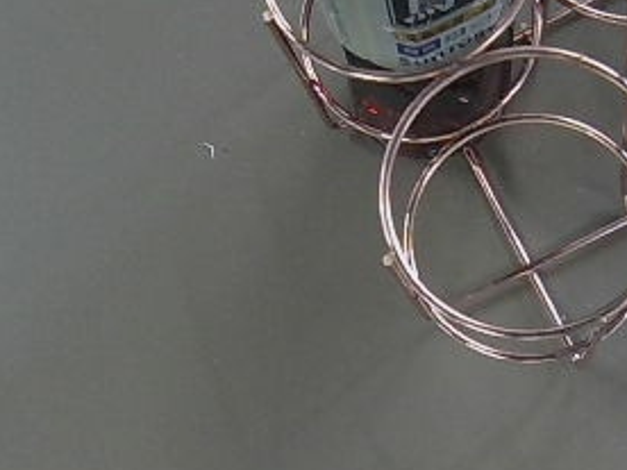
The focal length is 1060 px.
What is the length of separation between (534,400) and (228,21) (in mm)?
205

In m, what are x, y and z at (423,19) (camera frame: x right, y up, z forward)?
(0.030, 0.058, 0.291)

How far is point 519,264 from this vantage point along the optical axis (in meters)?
0.41

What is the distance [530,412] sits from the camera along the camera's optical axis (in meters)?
0.40

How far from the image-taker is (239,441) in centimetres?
42.1

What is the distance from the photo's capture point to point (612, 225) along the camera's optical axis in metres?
0.41

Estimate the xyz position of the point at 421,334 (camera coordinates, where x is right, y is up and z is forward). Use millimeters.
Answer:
(43, -39, 415)

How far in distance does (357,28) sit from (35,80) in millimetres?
215

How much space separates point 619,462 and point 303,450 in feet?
0.40

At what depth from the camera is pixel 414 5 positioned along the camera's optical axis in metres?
0.28

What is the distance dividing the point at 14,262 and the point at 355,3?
22.9 cm

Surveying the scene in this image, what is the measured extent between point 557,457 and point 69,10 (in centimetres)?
28.2

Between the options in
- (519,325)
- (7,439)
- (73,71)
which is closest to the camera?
(519,325)

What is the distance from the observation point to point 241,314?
432mm

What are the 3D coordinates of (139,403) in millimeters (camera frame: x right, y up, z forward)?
(-71, -69, 433)

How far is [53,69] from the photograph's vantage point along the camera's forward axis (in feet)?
1.56

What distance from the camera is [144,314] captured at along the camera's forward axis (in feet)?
1.45

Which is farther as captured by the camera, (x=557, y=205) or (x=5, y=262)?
(x=5, y=262)

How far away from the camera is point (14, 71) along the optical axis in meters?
0.48

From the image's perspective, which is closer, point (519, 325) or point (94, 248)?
point (519, 325)

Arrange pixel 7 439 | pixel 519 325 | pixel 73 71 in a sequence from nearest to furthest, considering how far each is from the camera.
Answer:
pixel 519 325, pixel 7 439, pixel 73 71
